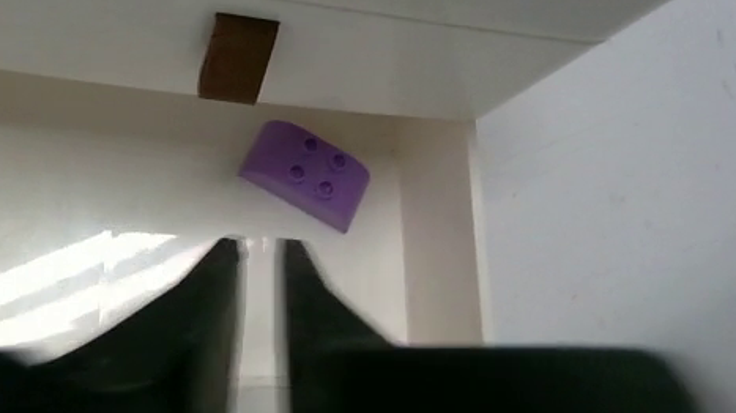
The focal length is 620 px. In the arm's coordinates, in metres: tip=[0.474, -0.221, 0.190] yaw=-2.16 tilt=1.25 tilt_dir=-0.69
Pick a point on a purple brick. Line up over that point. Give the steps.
Purple brick: at (290, 161)
Going straight down, the gripper lands at: (173, 328)
Offset right in the image ~ 0.047 m
Offset up in the image ~ 0.079 m
Image right, in the arm's axes = (cos(yaw), sin(yaw)) = (cos(-2.16), sin(-2.16)) = (-0.556, -0.831)
Image up, in the arm's axes = (-sin(yaw), cos(yaw)) = (0.831, -0.556)
Move = offset right * image right + offset up * image up = 0.047 * (-0.556, -0.831) + 0.079 * (0.831, -0.556) = (0.040, -0.083) m
New position = tip + move = (0.474, -0.221) + (0.040, -0.083) = (0.514, -0.304) m
Length of the move = sqrt(0.040**2 + (-0.083)**2) = 0.092 m
Lined up to begin with (within 0.02 m)? 0.092 >= 0.02, so no
